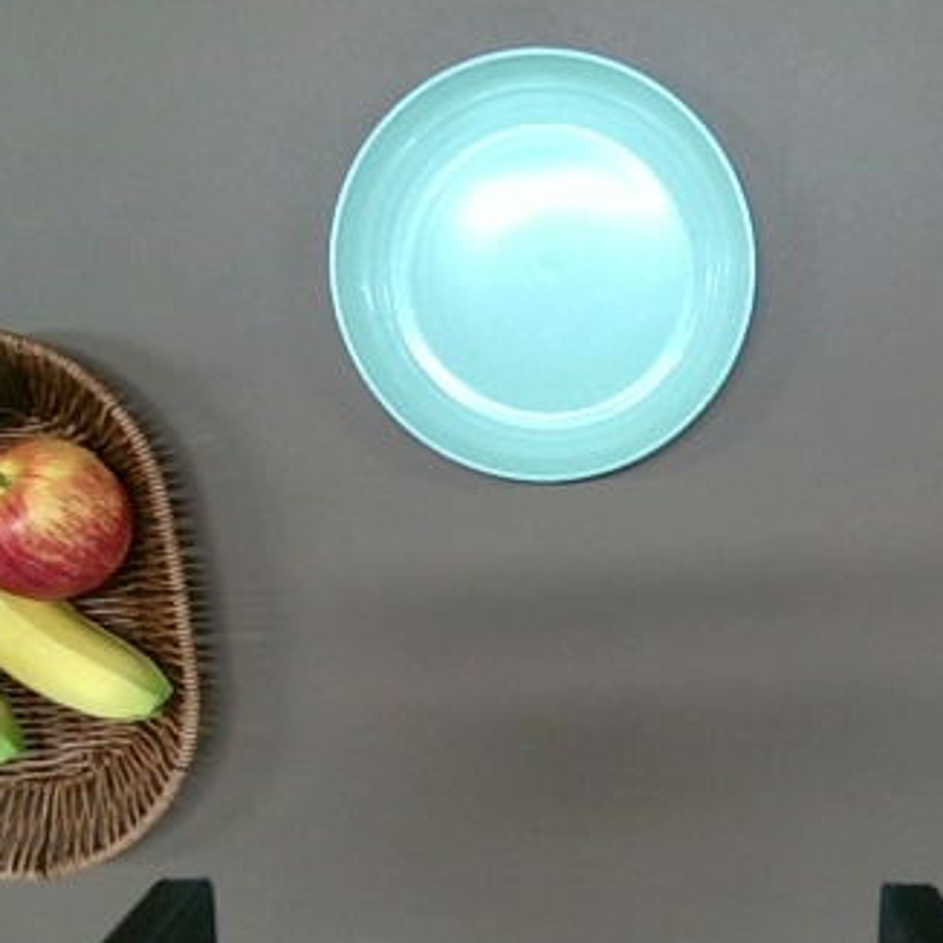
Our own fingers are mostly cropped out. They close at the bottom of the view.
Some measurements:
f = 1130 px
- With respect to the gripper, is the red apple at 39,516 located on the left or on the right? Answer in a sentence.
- Horizontally, the red apple at 39,516 is offset from the gripper to the left.
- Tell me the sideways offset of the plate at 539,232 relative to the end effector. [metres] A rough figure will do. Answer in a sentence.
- Lining my fingers up with the plate at 539,232 takes a sideways move of 0.03 metres left.
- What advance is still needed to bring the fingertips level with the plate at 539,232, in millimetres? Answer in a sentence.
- Looking down the gripper's axis, the fingertips are behind the plate at 539,232 by 385 millimetres.
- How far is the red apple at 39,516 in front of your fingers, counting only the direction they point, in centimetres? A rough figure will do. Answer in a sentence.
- Looking down the gripper's axis, the fingertips are behind the red apple at 39,516 by 33 centimetres.
